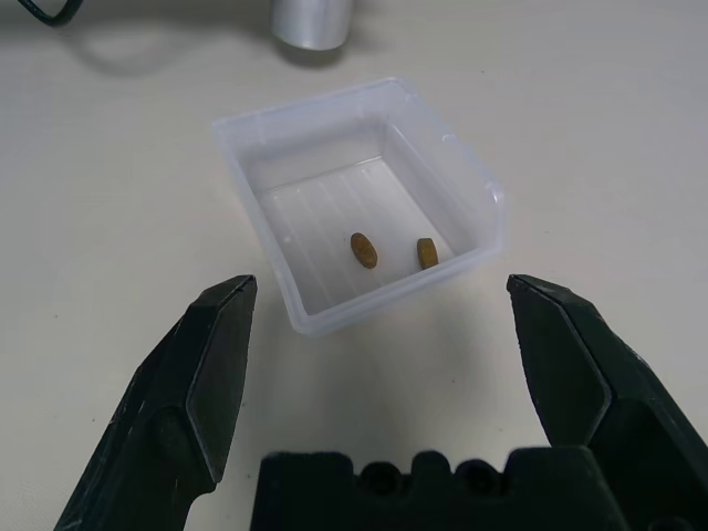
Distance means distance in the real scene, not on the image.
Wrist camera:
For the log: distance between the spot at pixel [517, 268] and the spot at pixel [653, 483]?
15.3 centimetres

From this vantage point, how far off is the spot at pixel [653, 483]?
7.1 centimetres

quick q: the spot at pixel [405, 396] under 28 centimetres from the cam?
Yes

